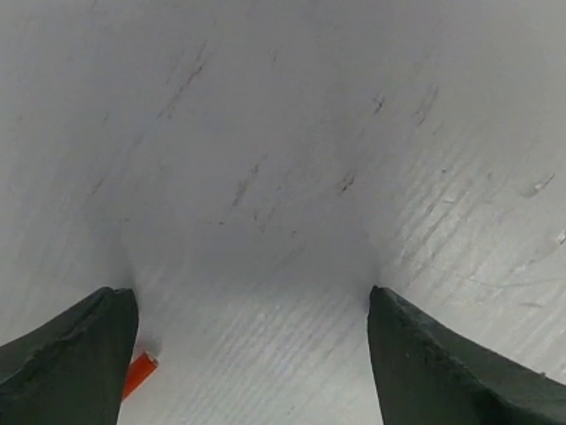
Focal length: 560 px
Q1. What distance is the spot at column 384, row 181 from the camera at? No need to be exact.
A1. 14 cm

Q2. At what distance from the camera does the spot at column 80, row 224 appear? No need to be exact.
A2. 14 cm

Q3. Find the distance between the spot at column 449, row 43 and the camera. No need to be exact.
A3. 13 cm

